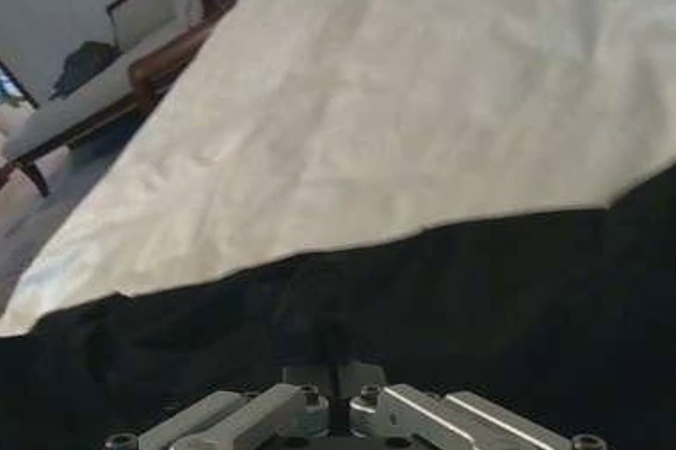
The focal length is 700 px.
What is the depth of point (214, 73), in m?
1.122
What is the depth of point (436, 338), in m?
0.352
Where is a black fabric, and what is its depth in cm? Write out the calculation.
Position in the image: (93, 56)
Endpoints: (54, 86), (109, 44)
Apparent span = sqrt((109 - 54)**2 + (86 - 44)**2) = 69 px
True span ~ 42.3 cm
Depth = focal length * true span / apparent span = 700 * 42.3 / 69 = 429.1 cm
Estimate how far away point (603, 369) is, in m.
0.293
